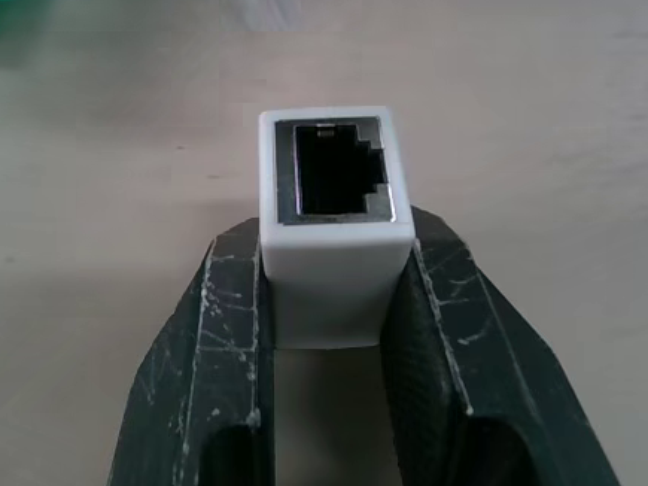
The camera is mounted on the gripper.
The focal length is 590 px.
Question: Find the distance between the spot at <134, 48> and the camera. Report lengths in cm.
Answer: around 12.6 cm

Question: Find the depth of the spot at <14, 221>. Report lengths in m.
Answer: around 0.105 m

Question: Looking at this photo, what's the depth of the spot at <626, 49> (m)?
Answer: around 0.133 m

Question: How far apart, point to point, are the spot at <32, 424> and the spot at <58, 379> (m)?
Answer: around 0.007 m

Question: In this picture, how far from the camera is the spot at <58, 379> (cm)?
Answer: around 9.1 cm

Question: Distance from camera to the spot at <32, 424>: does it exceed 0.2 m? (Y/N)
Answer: N

